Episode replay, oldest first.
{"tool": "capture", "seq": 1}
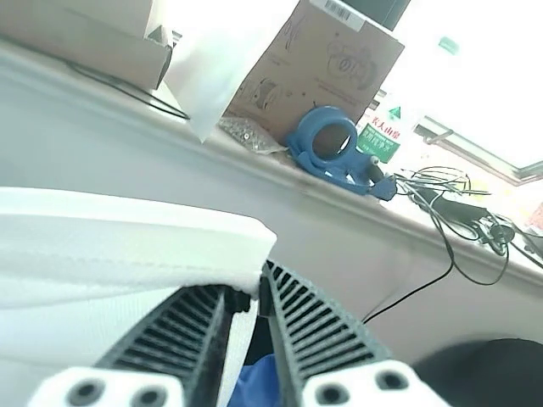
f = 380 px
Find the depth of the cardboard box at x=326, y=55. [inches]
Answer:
20.4 inches.
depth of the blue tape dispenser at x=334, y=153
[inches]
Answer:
23.4 inches.
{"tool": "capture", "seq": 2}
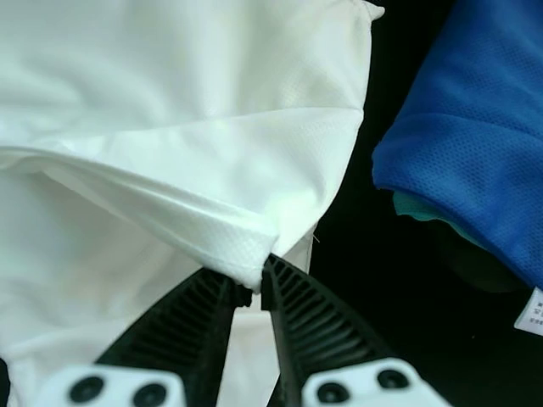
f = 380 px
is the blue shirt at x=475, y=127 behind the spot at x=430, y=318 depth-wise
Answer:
No.
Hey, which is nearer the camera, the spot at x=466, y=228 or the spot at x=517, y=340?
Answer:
The spot at x=466, y=228.
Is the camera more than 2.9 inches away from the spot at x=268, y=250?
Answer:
Yes.
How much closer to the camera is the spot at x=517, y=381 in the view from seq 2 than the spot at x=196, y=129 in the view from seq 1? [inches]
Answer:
8.0 inches.
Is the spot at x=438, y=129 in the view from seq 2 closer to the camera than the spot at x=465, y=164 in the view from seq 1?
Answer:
Yes.
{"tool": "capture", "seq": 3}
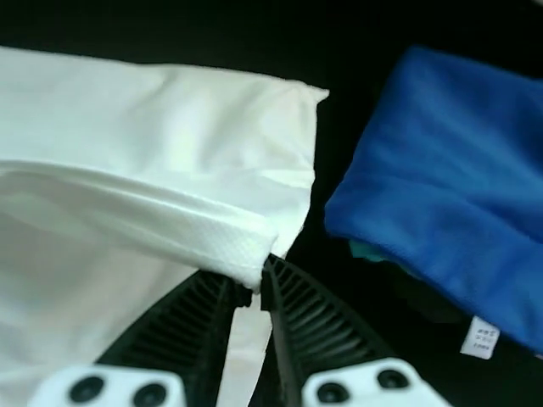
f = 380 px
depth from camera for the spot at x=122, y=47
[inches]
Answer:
9.3 inches.
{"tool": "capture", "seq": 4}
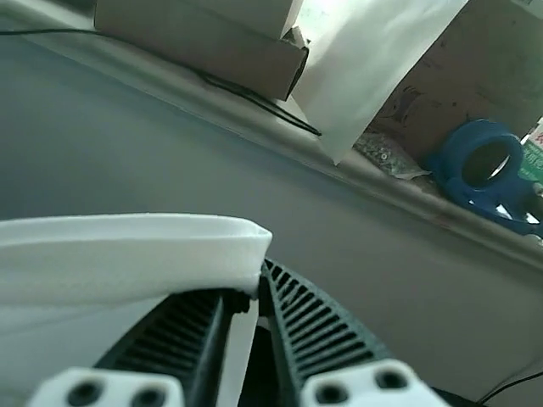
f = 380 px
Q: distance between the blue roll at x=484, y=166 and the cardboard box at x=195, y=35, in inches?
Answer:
14.6 inches.
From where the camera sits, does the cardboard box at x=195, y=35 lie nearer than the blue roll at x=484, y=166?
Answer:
Yes.
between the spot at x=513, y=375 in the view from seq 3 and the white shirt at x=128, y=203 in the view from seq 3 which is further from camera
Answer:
The spot at x=513, y=375 in the view from seq 3.
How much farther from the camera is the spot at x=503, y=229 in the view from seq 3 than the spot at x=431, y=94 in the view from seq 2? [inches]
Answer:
1.0 inches.
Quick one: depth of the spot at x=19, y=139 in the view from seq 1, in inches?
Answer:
16.5 inches.
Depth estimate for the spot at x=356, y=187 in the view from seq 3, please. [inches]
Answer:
6.7 inches.
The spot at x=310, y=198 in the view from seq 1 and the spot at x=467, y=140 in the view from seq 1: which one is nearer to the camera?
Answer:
The spot at x=310, y=198 in the view from seq 1.
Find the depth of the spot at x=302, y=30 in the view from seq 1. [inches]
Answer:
19.5 inches.
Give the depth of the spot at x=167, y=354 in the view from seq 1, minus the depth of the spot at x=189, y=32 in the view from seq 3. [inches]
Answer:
-6.4 inches.
